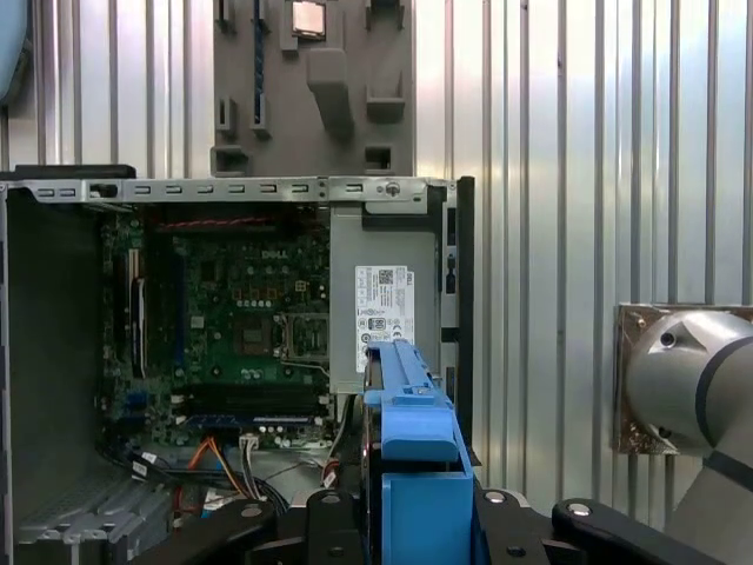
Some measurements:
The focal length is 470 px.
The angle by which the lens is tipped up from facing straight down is 1 degree.
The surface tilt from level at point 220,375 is 2 degrees.
